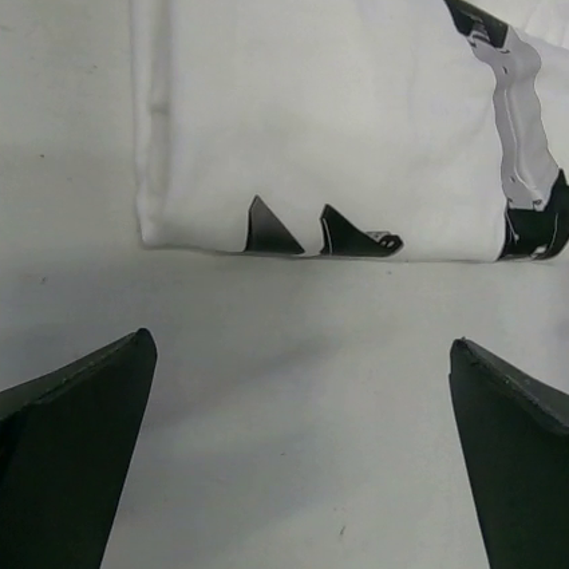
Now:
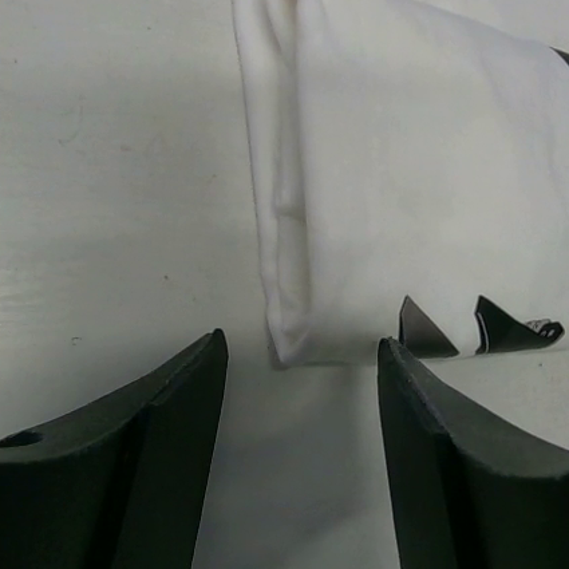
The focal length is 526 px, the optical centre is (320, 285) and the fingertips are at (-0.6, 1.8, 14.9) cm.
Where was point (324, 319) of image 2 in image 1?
[179, 208]
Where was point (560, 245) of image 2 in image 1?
[407, 169]
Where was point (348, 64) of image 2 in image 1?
out of view
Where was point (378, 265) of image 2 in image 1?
[232, 166]
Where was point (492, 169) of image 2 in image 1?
[351, 93]
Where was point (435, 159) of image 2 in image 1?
[297, 77]
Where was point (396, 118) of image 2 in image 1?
[262, 34]
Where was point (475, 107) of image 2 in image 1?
[344, 33]
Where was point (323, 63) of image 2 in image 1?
out of view
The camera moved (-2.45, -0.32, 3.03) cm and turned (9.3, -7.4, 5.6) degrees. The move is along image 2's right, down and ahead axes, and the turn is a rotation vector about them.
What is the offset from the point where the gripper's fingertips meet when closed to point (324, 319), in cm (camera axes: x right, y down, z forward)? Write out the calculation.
Same point in image 1: (179, 208)
Lens distortion: small
Without the rotation = (179, 208) rotated by (-9.3, 7.4, -5.6) degrees = (248, 305)
Disparity in x = 248 − 324 = -76 px
Pixels from centre = 248 − 320 = -72 px
Depth = (focal length × move right − pixels from centre × move ahead) / disparity = (526 × (-2.45) − (-72) × 3.03) / (-76) = (-1288.7 − (-218.16)) / (-76) = -1070.54 / (-76) = 14.1 cm
Right of the camera = (x − centre x) × depth / focal length = (324 − 320) × 14.1 / 526 = 0.1 cm
Down from the camera = (y − centre y) × depth / focal length = (319 − 285) × 14.1 / 526 = 0.9 cm
From the fingertips = (right, down, depth) − fingertips = (0.1, 0.9, 14.1) − (-0.6, 1.8, 14.9) = (0.7, -0.9, -0.8) cm
Would closing now pinch that exact spot? maybe
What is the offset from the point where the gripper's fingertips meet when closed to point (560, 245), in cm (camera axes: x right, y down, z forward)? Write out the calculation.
Same point in image 1: (407, 169)
Lens distortion: small
Without the rotation = (407, 169) rotated by (-9.3, 7.4, -5.6) degrees = (468, 243)
Disparity in x = 468 − 560 = -92 px
Pixels from centre = 468 − 320 = 148 px
Depth = (focal length × move right − pixels from centre × move ahead) / disparity = (526 × (-2.45) − 148 × 3.03) / (-92) = (-1288.7 − 448.44) / (-92) = -1737.14 / (-92) = 18.9 cm
Right of the camera = (x − centre x) × depth / focal length = (560 − 320) × 18.9 / 526 = 8.6 cm
Down from the camera = (y − centre y) × depth / focal length = (245 − 285) × 18.9 / 526 = -1.4 cm
From the fingertips = (right, down, depth) − fingertips = (8.6, -1.4, 18.9) − (-0.6, 1.8, 14.9) = (9.2, -3.2, 4.0) cm
Would closing now pinch that exact spot? no
